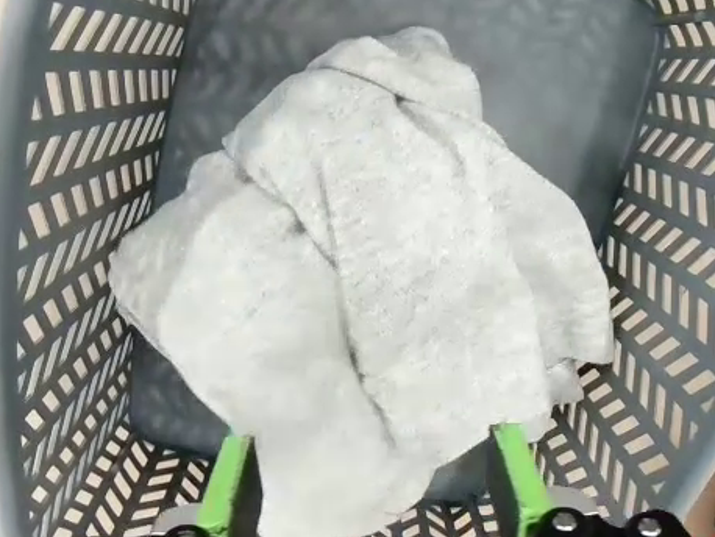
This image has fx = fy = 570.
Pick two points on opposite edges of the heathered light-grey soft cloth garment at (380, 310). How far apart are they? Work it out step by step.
Real size ≈ 13.1 cm
Opposite edges: (256, 109), (466, 448)
Size in the image = √((466 − 256)² + (448 − 109)²) = 399 px
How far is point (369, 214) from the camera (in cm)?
16.6
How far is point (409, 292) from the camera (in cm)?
17.2
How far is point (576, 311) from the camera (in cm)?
19.8
